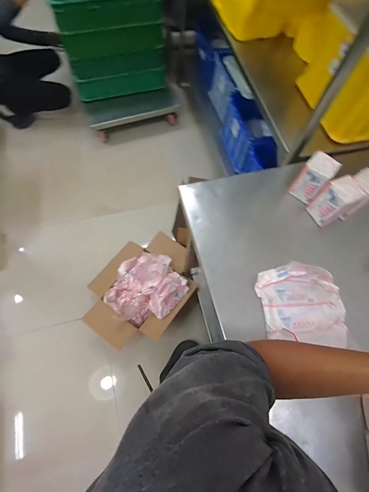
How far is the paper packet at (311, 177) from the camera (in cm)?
69.4
